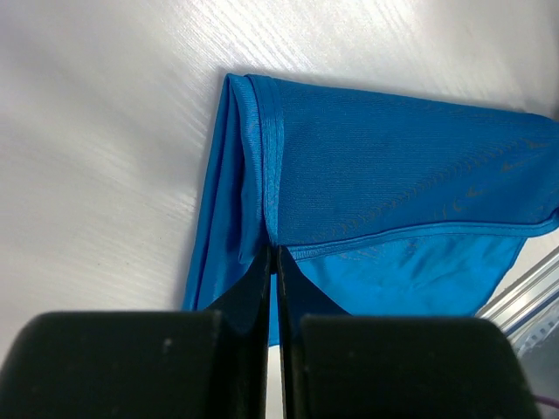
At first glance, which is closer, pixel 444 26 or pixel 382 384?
pixel 382 384

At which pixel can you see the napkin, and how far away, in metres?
[393, 175], 0.178 metres

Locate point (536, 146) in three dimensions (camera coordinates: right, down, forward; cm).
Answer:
(15.0, -3.8, 19.9)

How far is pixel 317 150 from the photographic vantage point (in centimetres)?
15.9

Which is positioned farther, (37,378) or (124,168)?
(124,168)

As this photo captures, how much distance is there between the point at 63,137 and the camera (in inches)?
5.16

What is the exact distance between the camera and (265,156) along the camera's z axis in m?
0.138

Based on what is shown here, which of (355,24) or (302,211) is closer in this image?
(355,24)

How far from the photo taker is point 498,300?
12.14 inches

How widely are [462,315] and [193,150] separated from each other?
0.819ft

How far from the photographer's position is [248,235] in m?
0.154

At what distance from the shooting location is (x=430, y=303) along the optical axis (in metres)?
0.254

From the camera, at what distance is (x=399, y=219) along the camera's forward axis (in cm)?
19.1

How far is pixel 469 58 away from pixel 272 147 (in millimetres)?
113

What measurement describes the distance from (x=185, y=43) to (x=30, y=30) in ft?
0.163

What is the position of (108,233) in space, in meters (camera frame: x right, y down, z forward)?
(-0.079, 0.010, 0.157)

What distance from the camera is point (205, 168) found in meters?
0.156
